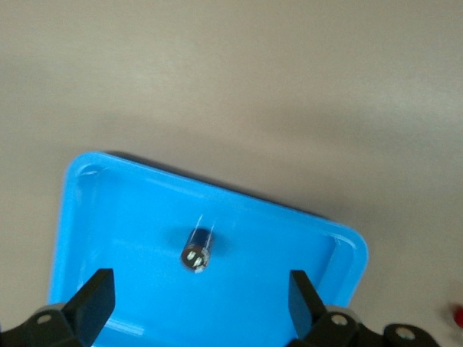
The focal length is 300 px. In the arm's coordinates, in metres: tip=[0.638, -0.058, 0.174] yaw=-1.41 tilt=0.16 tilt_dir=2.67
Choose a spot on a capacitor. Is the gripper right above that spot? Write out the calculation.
Capacitor: pixel (199, 248)
Spot straight below the gripper: (223, 204)
Offset right in the image ≈ -0.023 m
Offset up in the image ≈ -0.043 m
Image right, in the arm's axes = (cos(yaw), sin(yaw)) = (cos(-1.41), sin(-1.41)) = (0.160, -0.987)
Image up, in the arm's axes = (-sin(yaw), cos(yaw)) = (0.987, 0.160)
Move = offset right × image right + offset up × image up = -0.023 × (0.160, -0.987) + (-0.043) × (0.987, 0.160) = (-0.046, 0.016) m
Goal = tip + move = (0.638, -0.058) + (-0.046, 0.016) = (0.592, -0.042) m
Distance to move = √((-0.046)² + 0.016²) = 0.049 m
Lined up (within 0.02 m)? 0.049 ≥ 0.02, so no
